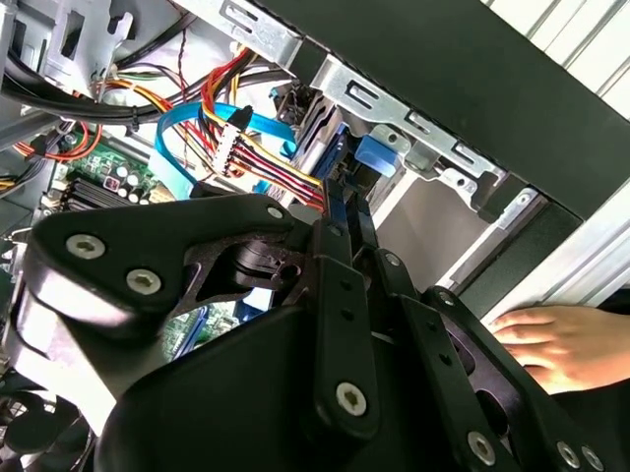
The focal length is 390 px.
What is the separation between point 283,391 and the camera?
0.226 ft

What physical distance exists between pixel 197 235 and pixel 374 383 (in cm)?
4.8

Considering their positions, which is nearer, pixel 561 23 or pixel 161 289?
pixel 161 289

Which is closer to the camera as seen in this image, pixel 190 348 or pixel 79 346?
pixel 79 346

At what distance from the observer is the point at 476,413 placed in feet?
0.24

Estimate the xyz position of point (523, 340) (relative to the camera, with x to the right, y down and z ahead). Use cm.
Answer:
(21.1, 10.7, 38.9)

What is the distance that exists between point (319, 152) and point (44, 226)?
115 millimetres

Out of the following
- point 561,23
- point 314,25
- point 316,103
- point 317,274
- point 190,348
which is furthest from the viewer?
point 190,348

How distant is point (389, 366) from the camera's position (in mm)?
86

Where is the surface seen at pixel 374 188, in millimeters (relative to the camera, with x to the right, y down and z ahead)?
(27, -20, 171)

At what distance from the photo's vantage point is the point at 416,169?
0.538ft

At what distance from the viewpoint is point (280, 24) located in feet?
0.40

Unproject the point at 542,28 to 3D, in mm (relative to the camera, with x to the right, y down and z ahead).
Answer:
(165, -149, 277)

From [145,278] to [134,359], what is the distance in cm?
1.4

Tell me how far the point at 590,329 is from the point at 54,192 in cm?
49.7

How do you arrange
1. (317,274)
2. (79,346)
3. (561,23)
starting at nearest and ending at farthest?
(79,346) < (317,274) < (561,23)

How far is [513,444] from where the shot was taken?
3.42 inches

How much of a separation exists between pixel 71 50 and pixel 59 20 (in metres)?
0.02

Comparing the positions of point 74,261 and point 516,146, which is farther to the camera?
point 516,146

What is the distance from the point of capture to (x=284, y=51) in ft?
0.42

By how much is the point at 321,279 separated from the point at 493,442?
0.05 meters

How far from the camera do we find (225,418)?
0.06 meters

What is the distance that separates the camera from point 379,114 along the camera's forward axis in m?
0.14
